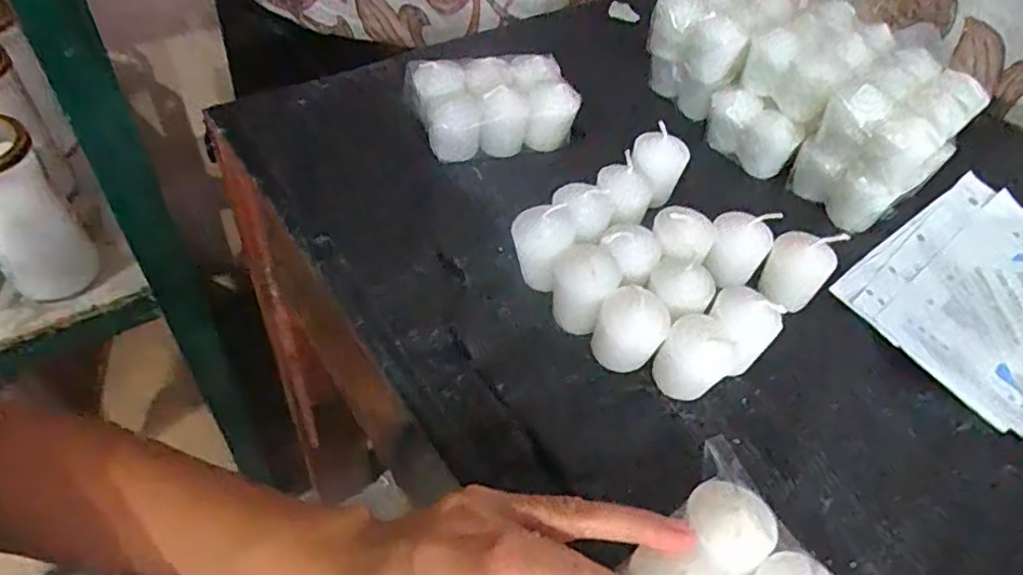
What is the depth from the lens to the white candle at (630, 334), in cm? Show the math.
Edges: (629, 285), (629, 372)
Actual size across the view ≈ 4.9 cm
Size in pixels = 372 − 285 = 87 px
Focal length ≈ 640 px
Depth = focal length × actual size / size in pixels = 640 × 4.9 / 87 = 36.0 cm
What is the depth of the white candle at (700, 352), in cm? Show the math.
Edges: (656, 385), (725, 329)
Actual size across the view ≈ 4.9 cm
Size in pixels = √((725 − 656)² + (385 − 329)²) = 89 px
Depth = focal length × actual size / size in pixels = 640 × 4.9 / 89 = 35.2 cm
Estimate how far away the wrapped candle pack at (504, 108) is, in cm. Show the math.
Edges: (412, 108), (581, 97)
Actual size across the view ≈ 12.9 cm
Size in pixels = √((581 − 412)² + (108 − 97)²) = 169 px
Depth = focal length × actual size / size in pixels = 640 × 12.9 / 169 = 48.9 cm
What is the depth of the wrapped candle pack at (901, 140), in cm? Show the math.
Edges: (957, 71), (836, 227)
Actual size across the view ≈ 14.2 cm
Size in pixels = √((957 − 836)² + (227 − 71)²) = 197 px
Depth = focal length × actual size / size in pixels = 640 × 14.2 / 197 = 46.1 cm
